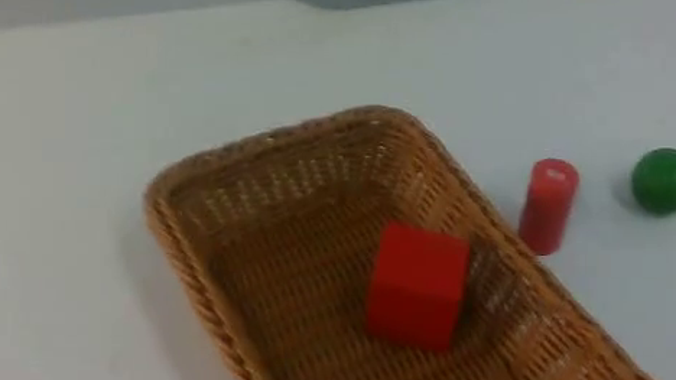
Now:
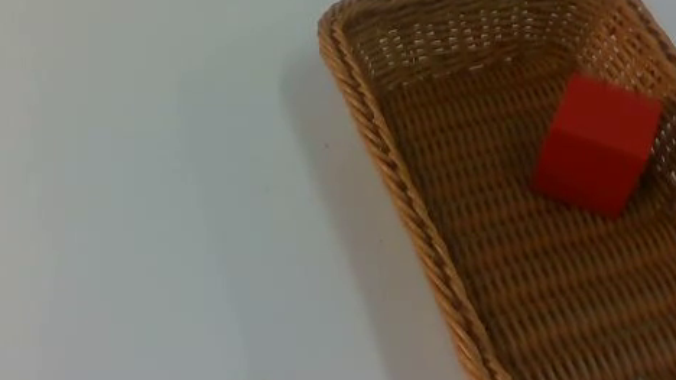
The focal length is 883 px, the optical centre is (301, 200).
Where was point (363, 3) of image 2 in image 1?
[185, 170]
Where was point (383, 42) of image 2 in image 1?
[211, 203]
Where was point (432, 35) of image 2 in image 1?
[257, 189]
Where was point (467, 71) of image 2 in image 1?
[295, 217]
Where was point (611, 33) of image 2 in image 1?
[419, 171]
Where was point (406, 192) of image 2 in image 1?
[243, 367]
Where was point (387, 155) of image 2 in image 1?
[222, 328]
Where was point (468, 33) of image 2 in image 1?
[291, 183]
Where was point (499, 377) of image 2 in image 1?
out of view
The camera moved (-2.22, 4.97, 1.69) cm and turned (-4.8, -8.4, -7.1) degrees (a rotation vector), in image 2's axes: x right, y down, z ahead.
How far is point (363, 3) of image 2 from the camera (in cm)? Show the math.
In image 1: (185, 170)
Lens distortion: small
Corrected for the turn = (185, 170) rotated by (4.8, 8.4, 7.1) degrees = (324, 90)
Parallax in y = 90 - 3 = 87 px
Pixels from centre = 90 - 200 = -110 px
Depth = (focal length * move down - pixels from centre * move ahead) / parallax = (883 * 4.97 - (-110) * 1.69) / 87 = (4388.51 - (-185.9)) / 87 = 4574.41 / 87 = 52.6 cm
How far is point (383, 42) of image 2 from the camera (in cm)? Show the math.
In image 1: (211, 203)
Lens distortion: small
Corrected for the turn = (211, 203) rotated by (4.8, 8.4, 7.1) degrees = (345, 126)
Parallax in y = 126 - 42 = 84 px
Pixels from centre = 126 - 200 = -74 px
Depth = (focal length * move down - pixels from centre * move ahead) / parallax = (883 * 4.97 - (-74) * 1.69) / 84 = (4388.51 - (-125.06)) / 84 = 4513.57 / 84 = 53.7 cm
